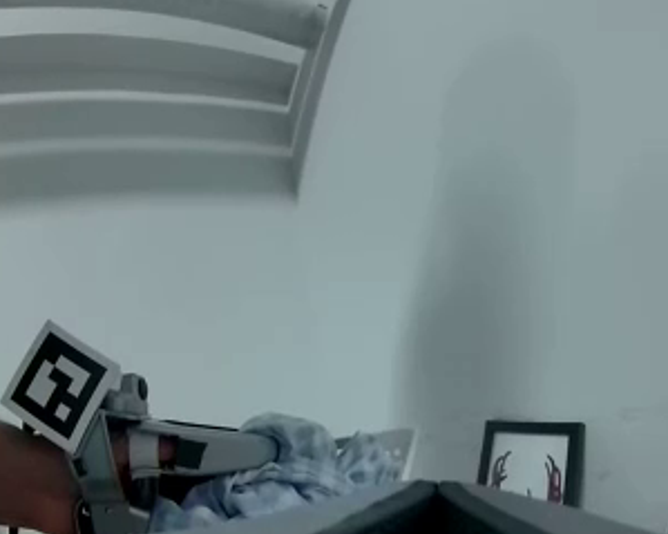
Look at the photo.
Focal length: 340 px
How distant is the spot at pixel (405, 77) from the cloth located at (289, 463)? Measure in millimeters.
Roughly 672 mm in a straight line.

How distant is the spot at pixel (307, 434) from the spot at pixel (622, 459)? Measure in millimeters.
Roughly 354 mm in a straight line.

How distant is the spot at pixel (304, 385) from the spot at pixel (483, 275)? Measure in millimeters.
Roughly 669 mm in a straight line.

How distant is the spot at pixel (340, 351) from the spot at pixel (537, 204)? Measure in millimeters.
Roughly 621 mm in a straight line.

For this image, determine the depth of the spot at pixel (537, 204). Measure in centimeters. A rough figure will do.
About 37 cm.

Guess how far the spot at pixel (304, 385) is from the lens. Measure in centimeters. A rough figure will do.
Roughly 95 cm from the viewpoint.

